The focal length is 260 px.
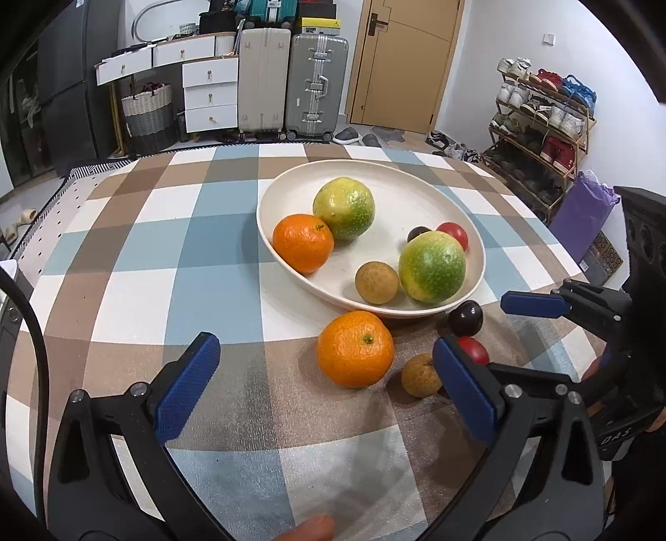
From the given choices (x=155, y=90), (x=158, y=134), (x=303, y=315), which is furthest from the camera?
(x=158, y=134)

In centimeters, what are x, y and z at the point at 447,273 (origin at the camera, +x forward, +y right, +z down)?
(14.2, 7.3, 0.8)

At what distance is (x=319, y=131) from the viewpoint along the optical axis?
1507 mm

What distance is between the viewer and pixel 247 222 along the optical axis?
0.218 meters

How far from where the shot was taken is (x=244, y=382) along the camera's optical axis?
0.407ft

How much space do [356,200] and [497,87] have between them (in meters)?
2.114

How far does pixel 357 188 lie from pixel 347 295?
0.251 ft

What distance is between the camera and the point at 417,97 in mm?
1859

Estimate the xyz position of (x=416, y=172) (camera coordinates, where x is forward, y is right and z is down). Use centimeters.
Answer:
(34.6, 13.5, -13.0)

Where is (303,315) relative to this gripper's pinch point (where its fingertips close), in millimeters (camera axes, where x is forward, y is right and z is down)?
(30, -14, 0)

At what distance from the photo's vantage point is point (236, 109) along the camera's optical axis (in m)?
1.308

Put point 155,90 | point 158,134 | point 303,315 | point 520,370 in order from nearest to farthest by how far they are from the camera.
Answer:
point 520,370
point 303,315
point 155,90
point 158,134

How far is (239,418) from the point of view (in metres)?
0.109

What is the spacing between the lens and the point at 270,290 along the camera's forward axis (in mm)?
171

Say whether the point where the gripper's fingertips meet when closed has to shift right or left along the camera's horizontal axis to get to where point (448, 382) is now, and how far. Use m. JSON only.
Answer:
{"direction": "right", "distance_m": 0.050}

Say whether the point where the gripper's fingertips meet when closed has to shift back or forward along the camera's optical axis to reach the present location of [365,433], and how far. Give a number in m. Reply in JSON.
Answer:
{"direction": "back", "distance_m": 0.019}

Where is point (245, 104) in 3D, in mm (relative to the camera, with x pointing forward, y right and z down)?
(1293, -487, -948)

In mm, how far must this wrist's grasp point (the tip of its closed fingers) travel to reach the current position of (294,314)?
35

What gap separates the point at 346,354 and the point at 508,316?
0.532 feet

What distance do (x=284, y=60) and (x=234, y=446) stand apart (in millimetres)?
1644

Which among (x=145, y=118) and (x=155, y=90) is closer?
(x=155, y=90)

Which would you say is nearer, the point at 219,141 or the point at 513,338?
the point at 513,338

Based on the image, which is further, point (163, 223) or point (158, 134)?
point (158, 134)

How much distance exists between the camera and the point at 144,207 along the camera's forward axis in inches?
8.51

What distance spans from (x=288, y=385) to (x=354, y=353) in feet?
0.145

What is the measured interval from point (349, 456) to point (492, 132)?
1.944 meters

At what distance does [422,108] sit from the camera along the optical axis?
1.953m
